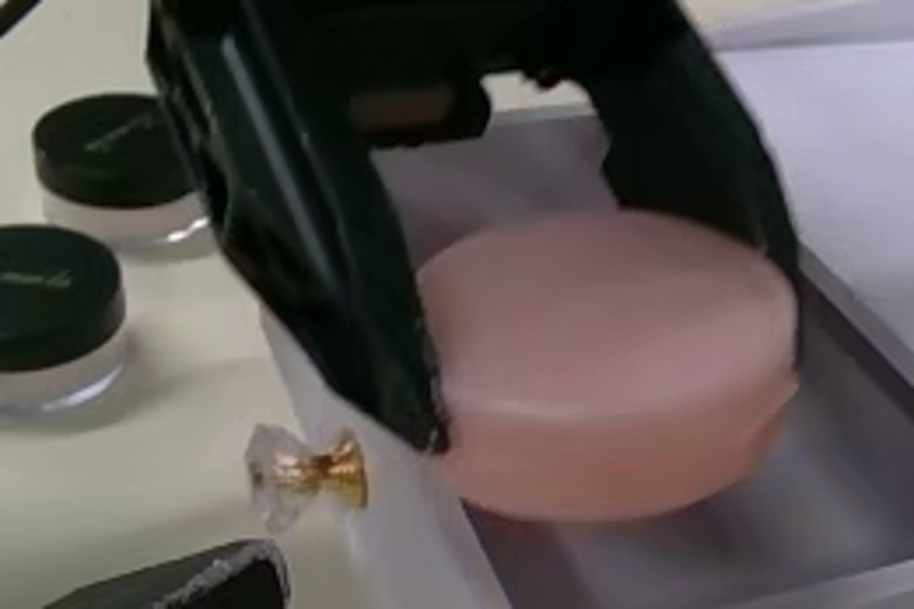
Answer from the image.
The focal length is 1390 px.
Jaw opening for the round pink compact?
The span of the round pink compact from edge to edge is 46 mm.
